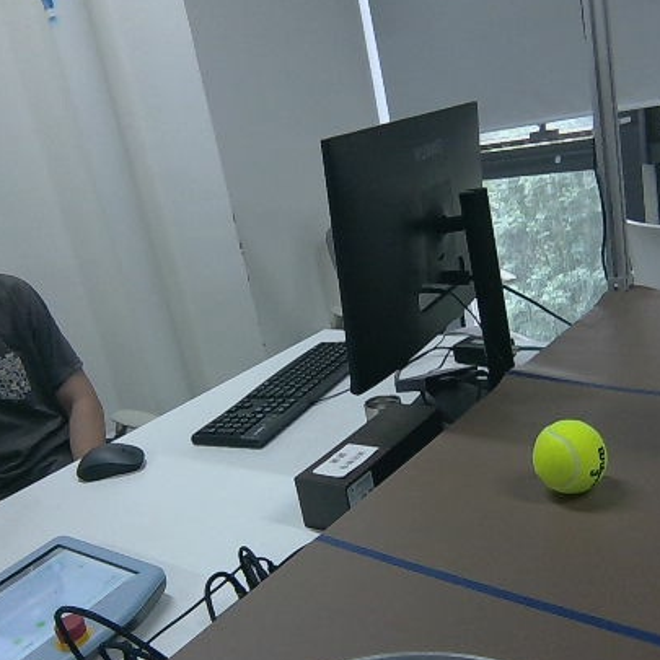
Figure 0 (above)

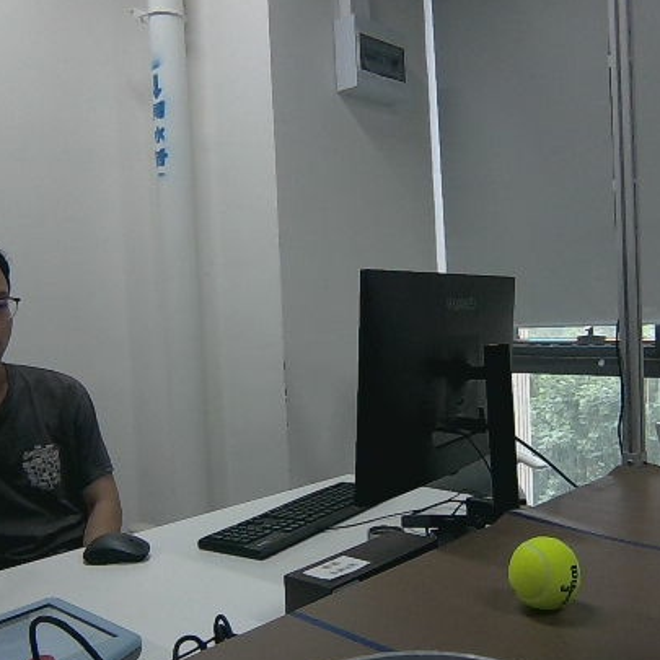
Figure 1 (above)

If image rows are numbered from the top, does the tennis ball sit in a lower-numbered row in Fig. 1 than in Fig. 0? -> No.
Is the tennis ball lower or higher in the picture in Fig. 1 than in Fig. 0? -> Lower.
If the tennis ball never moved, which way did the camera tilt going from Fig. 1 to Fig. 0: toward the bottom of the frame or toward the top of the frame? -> Toward the bottom of the frame.
